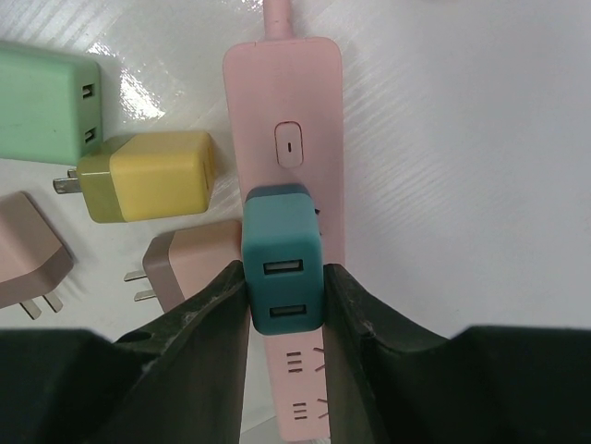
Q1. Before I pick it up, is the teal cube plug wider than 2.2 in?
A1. no

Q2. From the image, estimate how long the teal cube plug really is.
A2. approximately 2.2 in

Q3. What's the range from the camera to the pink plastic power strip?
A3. approximately 5.2 in

